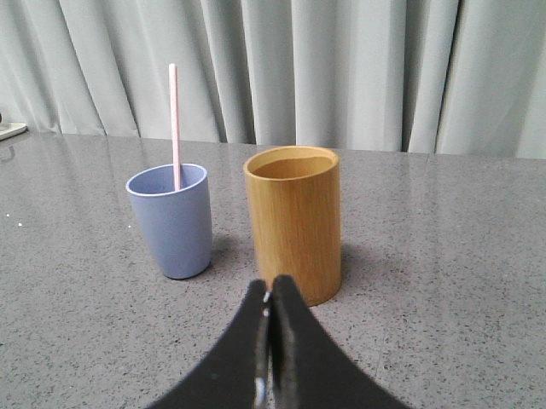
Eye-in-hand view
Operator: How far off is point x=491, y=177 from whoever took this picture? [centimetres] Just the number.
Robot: 58.6
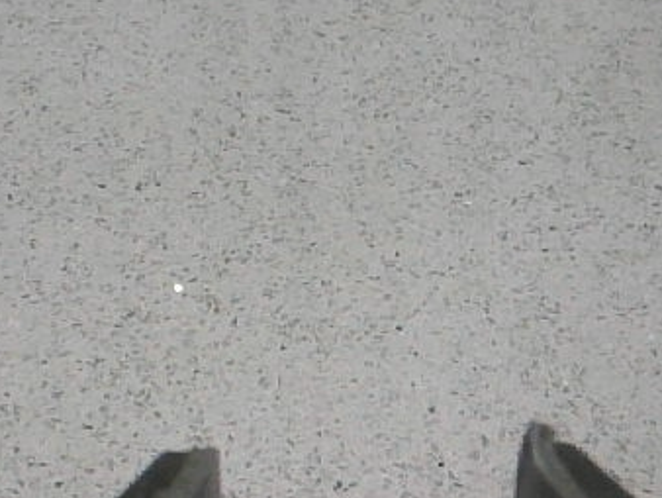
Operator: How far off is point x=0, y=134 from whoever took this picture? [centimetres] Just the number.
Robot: 38.8
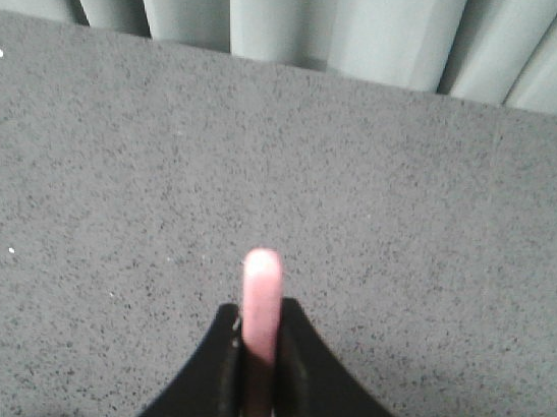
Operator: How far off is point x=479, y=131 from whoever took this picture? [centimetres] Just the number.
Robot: 40.8
